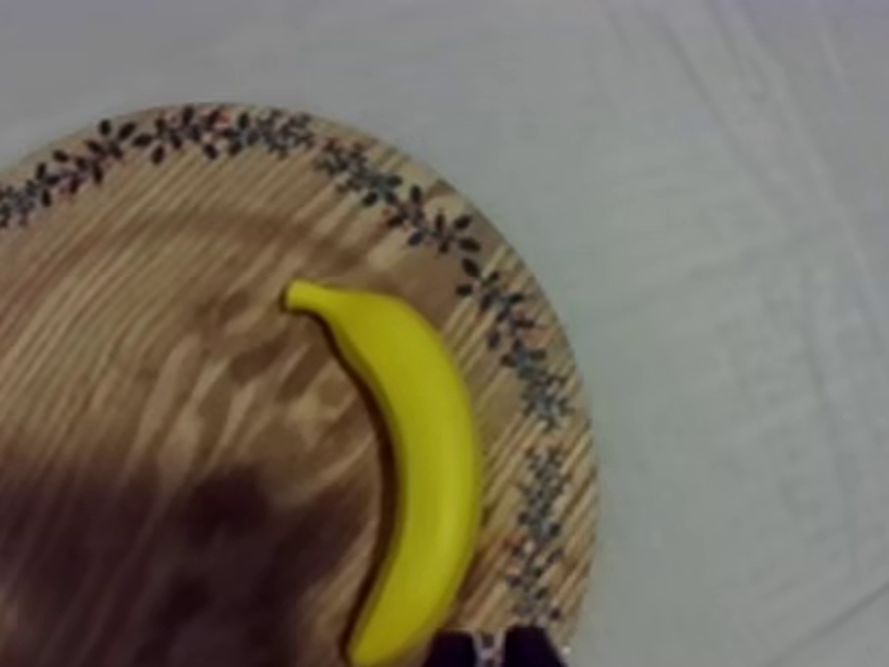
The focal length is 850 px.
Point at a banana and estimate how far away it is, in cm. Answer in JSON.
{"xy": [391, 345], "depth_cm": 33.3}
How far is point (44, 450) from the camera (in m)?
0.321
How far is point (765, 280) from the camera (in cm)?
39.4
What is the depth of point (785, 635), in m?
0.368
